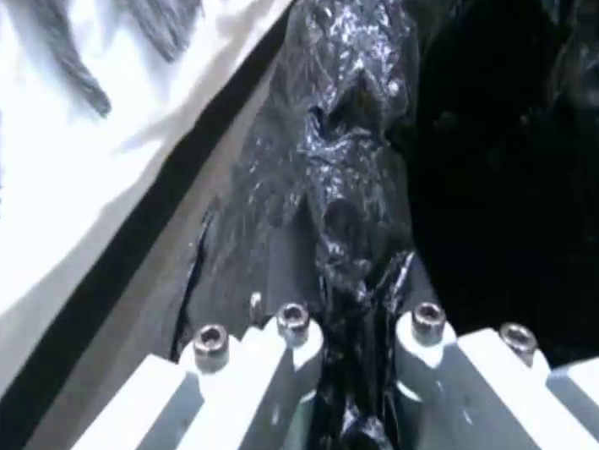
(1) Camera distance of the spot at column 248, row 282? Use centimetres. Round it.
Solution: 11 cm.
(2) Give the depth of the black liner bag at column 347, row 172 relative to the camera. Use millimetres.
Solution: Close to 106 mm.
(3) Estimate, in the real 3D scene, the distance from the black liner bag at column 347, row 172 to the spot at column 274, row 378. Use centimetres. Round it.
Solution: Roughly 5 cm in a straight line.
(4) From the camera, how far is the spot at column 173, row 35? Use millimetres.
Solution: Estimated at 338 mm.
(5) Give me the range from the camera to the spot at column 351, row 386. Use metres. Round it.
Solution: Somewhere near 0.09 m.
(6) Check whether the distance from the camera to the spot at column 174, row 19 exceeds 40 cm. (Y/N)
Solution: N
